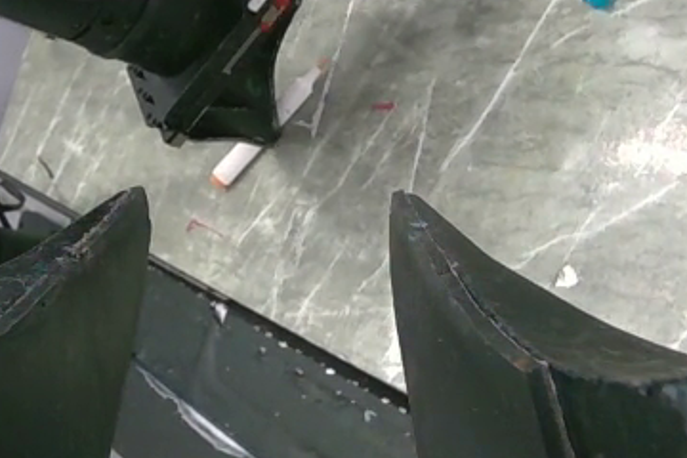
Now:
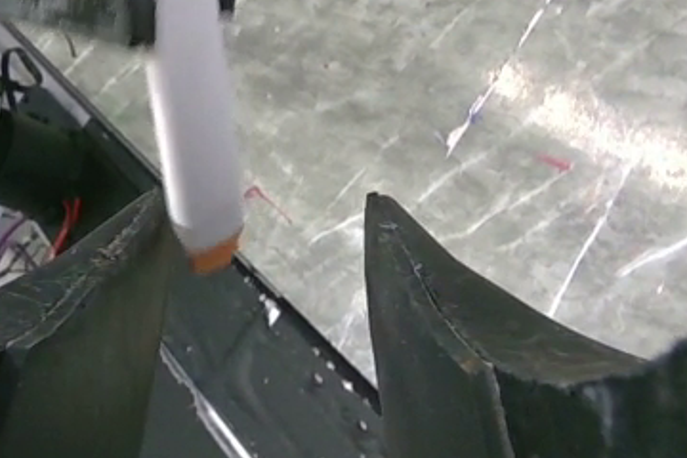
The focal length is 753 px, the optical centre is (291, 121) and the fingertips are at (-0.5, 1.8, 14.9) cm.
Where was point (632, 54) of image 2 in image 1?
[415, 4]
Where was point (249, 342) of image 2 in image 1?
[210, 344]
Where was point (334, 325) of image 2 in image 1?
[266, 301]
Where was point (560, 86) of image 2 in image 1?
[376, 49]
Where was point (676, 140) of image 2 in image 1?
[455, 53]
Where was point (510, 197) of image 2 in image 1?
[361, 146]
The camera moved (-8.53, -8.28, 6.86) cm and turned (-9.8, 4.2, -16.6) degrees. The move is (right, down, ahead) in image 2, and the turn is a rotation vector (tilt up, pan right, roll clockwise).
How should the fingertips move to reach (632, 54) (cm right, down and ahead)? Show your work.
In image 1: (415, 4)
Lens distortion: small
With the camera's turn undone = (415, 4) rotated by (9.8, -4.2, 16.6) degrees = (411, -95)
Parallax in x = 411 - 632 = -221 px
Pixels from centre = 411 - 291 = 120 px
Depth = (focal length * move right - pixels from centre * move ahead) / parallax = (753 * (-8.53) - 120 * 6.86) / (-221) = (-6423.09 - 823.2) / (-221) = -7246.29 / (-221) = 32.8 cm
Right of the camera = (x - centre x) * depth / focal length = (632 - 291) * 32.8 / 753 = 14.9 cm
Down from the camera = (y - centre y) * depth / focal length = (54 - 121) * 32.8 / 753 = -2.9 cm
From the fingertips = (right, down, depth) - fingertips = (14.9, -2.9, 32.8) - (-0.5, 1.8, 14.9) = (15.4, -4.7, 17.9) cm
Is that point where the fingertips would close? no
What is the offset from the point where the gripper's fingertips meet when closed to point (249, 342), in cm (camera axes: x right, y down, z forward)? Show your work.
In image 1: (210, 344)
Lens distortion: small
With the camera's turn undone = (210, 344) rotated by (9.8, -4.2, 16.6) degrees = (117, 174)
Parallax in y = 174 - 342 = -168 px
Pixels from centre = 174 - 121 = 53 px
Depth = (focal length * move down - pixels from centre * move ahead) / parallax = (753 * (-8.28) - 53 * 6.86) / (-168) = (-6234.84 - 363.58) / (-168) = -6598.42 / (-168) = 39.3 cm
Right of the camera = (x - centre x) * depth / focal length = (249 - 291) * 39.3 / 753 = -2.2 cm
Down from the camera = (y - centre y) * depth / focal length = (342 - 121) * 39.3 / 753 = 11.5 cm
From the fingertips = (right, down, depth) - fingertips = (-2.2, 11.5, 39.3) - (-0.5, 1.8, 14.9) = (-1.7, 9.7, 24.4) cm
Is that point where the fingertips would close? no
